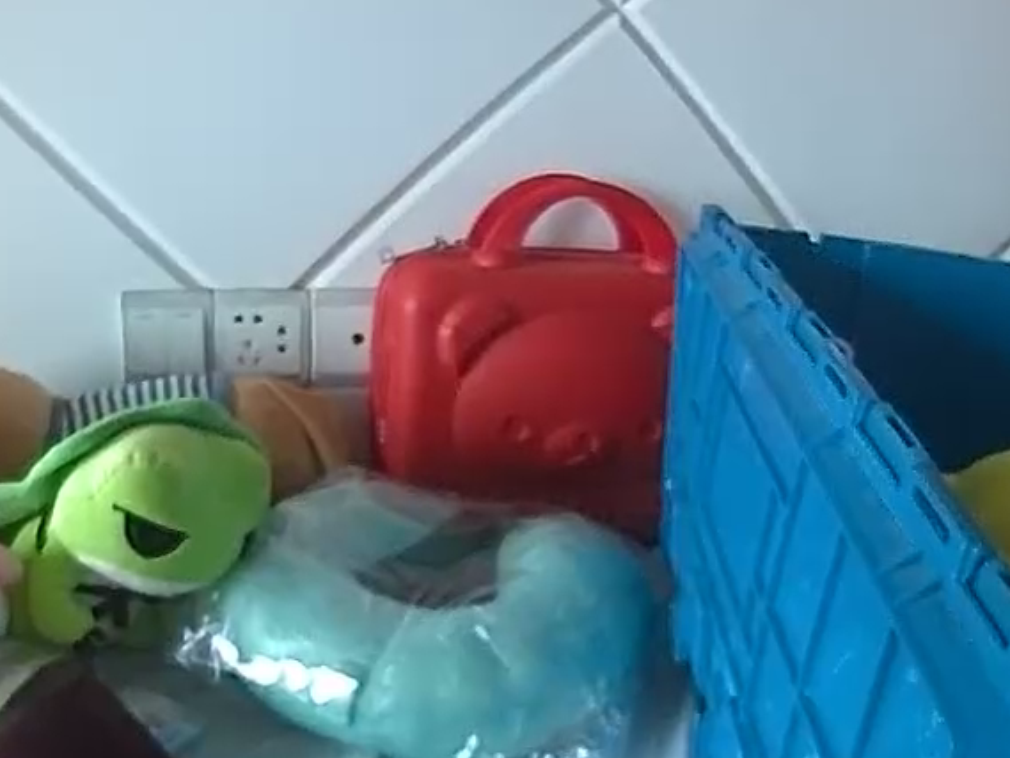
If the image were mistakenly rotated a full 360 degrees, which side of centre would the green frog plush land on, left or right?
left
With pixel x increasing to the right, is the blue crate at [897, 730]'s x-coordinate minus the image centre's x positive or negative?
positive
